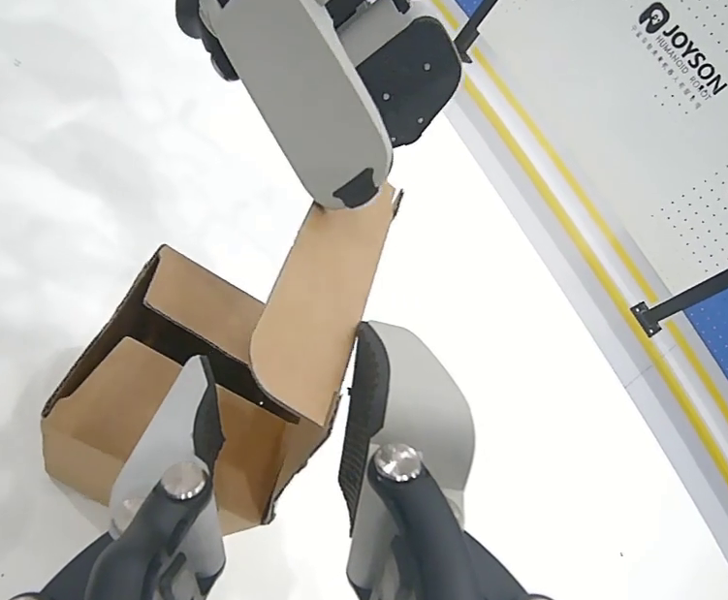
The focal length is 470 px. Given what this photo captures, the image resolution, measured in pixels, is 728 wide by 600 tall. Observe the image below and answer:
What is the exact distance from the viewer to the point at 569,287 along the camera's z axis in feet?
5.910

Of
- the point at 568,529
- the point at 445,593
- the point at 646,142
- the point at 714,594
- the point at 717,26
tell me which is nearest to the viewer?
the point at 445,593

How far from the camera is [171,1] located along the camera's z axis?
0.399 m

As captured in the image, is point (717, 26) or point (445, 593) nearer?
point (445, 593)

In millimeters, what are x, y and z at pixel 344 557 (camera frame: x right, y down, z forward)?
(-12, 144, 245)

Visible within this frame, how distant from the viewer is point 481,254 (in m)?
0.451

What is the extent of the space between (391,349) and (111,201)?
245mm

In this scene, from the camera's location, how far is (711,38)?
5.507 ft

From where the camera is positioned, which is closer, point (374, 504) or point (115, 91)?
point (374, 504)

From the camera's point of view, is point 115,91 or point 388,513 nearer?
point 388,513

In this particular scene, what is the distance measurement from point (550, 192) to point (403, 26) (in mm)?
2011

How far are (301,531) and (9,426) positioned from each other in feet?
0.503

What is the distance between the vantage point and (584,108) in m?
2.000

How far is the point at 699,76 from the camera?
172.4 cm

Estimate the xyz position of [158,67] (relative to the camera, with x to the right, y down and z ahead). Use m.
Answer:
(-0.158, -0.175, 0.352)

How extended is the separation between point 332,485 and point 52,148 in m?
0.266

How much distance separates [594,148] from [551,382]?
188.4cm

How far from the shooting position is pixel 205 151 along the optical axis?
1.100ft

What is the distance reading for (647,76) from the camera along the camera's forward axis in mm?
1831

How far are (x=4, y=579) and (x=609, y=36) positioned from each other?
7.453 ft

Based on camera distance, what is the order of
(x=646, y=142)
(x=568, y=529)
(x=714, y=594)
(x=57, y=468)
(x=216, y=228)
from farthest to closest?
(x=646, y=142) → (x=714, y=594) → (x=568, y=529) → (x=216, y=228) → (x=57, y=468)

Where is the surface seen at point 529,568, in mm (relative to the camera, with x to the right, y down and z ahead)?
(109, 182, 311)

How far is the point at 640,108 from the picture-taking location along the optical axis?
1.869 meters
